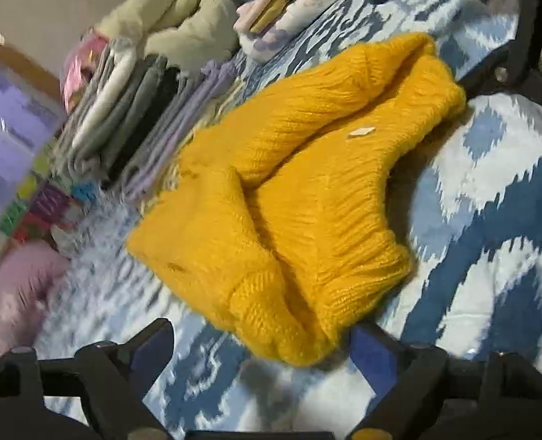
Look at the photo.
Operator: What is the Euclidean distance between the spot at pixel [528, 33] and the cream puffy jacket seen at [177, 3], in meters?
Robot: 1.040 meters
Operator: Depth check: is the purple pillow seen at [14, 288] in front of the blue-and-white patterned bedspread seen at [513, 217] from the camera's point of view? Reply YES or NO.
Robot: NO
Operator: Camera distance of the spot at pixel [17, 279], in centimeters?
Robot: 112.9 centimeters
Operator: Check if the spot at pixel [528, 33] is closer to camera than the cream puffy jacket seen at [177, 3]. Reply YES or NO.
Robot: YES
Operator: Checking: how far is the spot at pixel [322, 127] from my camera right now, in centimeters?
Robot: 19.2 centimeters
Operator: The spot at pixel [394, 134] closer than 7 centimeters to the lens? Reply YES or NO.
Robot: NO
